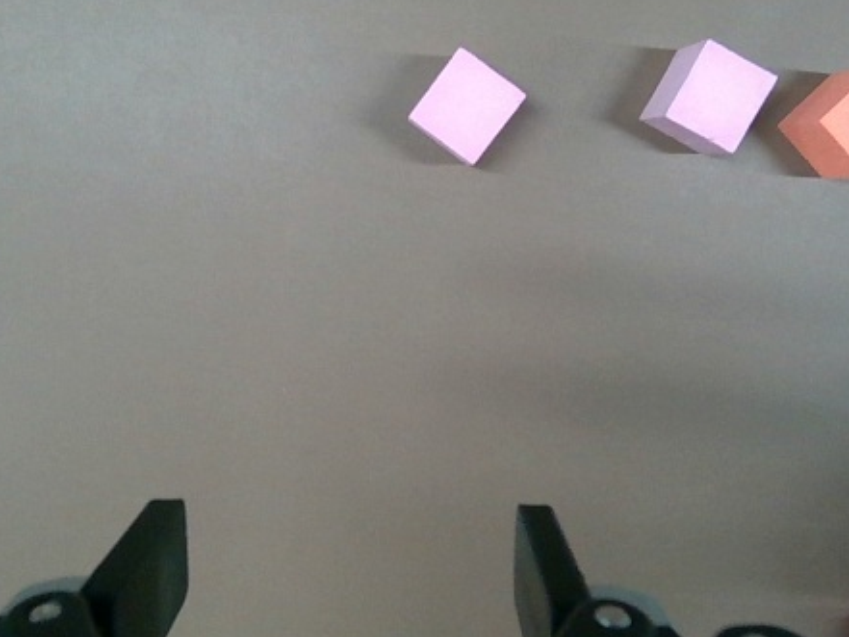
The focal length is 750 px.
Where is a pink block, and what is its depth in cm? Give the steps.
Location: (470, 102)
Opposite edges: (439, 143), (492, 72)
Apparent size = √((492 − 439)² + (143 − 72)²) = 89 px
Real size ≈ 6.3 cm
Depth = focal length × real size ÷ apparent size = 750 × 6.3 ÷ 89 = 53.1 cm
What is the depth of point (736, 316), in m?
0.629
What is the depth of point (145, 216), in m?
0.610
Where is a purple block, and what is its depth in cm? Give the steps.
Location: (709, 95)
Opposite edges: (682, 144), (734, 52)
Apparent size = √((734 − 682)² + (144 − 52)²) = 106 px
Real size ≈ 7.4 cm
Depth = focal length × real size ÷ apparent size = 750 × 7.4 ÷ 106 = 52.4 cm
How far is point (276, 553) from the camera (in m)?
0.656
